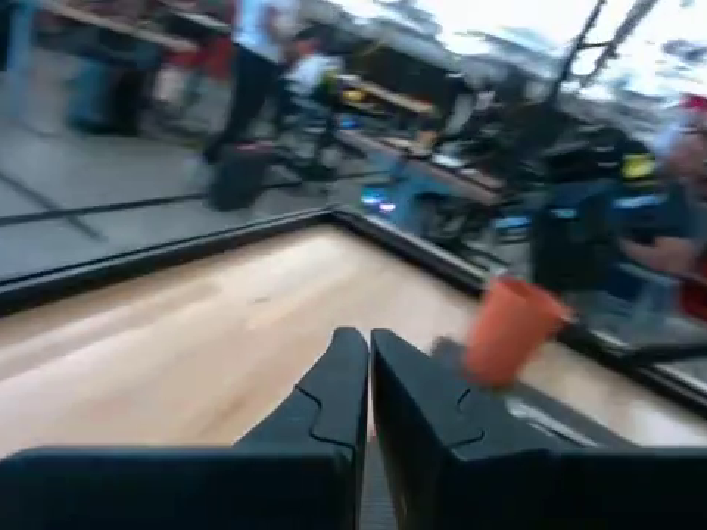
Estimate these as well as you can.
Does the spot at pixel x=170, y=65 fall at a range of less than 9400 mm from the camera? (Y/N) Y.
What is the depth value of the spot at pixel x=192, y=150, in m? 3.997 m.
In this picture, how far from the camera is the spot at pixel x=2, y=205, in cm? 204.6 cm.
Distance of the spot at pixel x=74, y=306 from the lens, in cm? 36.0 cm.
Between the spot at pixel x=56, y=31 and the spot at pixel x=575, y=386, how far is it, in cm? 412.9 cm.
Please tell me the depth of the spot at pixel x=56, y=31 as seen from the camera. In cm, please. 336.1 cm.
